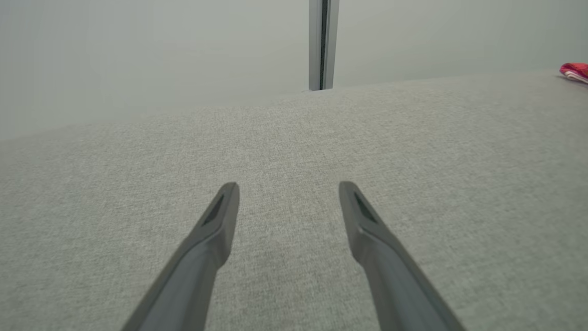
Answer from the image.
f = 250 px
I want to know how far pixel (558, 242) is from pixel (528, 197). Use cm.

3cm

Which is the more distant of pixel (474, 325) and pixel (528, 197)?

pixel (528, 197)

camera to pixel (412, 144) distance pls
Use cm.

21cm

Tell me the distance from the viewpoint to pixel (452, 145). Use cm.

20cm

Now determine: pixel (206, 177) or pixel (558, 242), which is farther from the camera?

pixel (206, 177)

